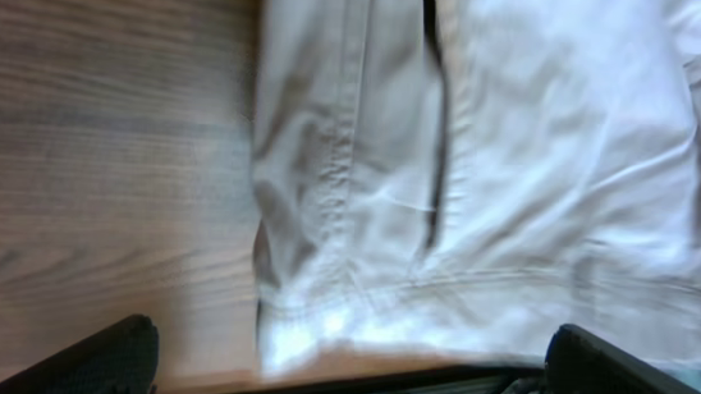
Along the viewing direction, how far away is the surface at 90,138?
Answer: 19.5 centimetres.
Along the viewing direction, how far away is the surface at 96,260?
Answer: 24.6 centimetres.
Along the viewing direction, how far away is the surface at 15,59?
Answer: 16.5 centimetres.
